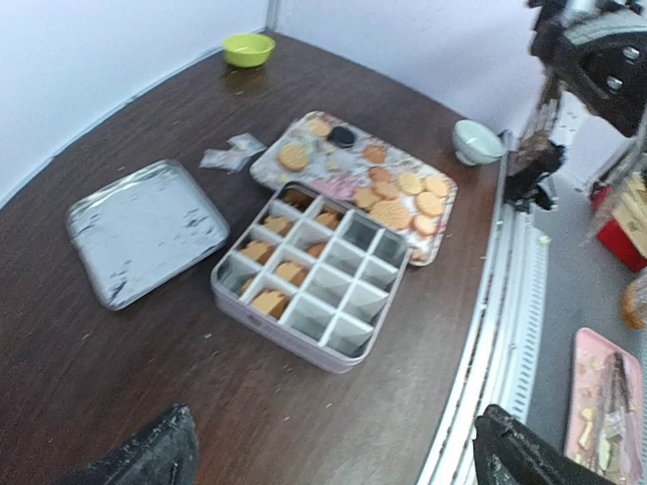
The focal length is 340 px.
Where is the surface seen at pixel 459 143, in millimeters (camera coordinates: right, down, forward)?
(244, -210, 602)

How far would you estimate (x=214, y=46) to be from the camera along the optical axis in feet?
2.279

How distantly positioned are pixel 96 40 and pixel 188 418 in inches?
24.61

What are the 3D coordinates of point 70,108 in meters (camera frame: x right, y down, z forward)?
(-0.451, -0.249, 0.431)

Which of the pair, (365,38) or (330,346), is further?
(365,38)

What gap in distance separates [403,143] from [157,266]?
19.08 inches

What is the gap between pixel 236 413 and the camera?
322 mm

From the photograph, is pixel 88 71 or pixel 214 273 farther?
pixel 88 71

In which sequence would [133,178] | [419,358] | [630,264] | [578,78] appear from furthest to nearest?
[630,264]
[133,178]
[419,358]
[578,78]

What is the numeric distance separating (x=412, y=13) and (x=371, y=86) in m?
0.230

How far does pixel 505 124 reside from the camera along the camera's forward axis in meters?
0.772

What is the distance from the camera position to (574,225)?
25.12 inches

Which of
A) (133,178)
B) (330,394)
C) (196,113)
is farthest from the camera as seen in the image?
(196,113)

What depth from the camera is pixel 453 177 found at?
607mm

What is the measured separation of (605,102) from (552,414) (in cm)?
44.4

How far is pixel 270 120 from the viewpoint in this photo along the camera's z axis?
22.61 inches

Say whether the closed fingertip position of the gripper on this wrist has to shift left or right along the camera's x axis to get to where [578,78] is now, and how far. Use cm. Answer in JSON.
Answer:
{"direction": "right", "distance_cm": 11.6}

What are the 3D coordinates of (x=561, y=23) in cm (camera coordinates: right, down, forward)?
(10.0, -10.0, 10.2)

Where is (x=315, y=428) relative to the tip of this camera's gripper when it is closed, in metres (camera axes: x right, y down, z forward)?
(-0.019, 0.135, 0.239)

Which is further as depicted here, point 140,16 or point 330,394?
point 140,16

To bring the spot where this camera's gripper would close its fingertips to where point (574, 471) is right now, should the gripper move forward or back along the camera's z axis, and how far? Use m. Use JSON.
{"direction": "back", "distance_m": 0.042}

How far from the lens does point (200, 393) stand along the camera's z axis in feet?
1.061

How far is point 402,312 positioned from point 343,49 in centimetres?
76.4

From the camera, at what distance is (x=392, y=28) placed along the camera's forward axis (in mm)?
730

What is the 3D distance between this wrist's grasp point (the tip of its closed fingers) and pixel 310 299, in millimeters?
265

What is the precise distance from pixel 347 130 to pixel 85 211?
448mm

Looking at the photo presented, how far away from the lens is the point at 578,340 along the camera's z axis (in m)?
0.458
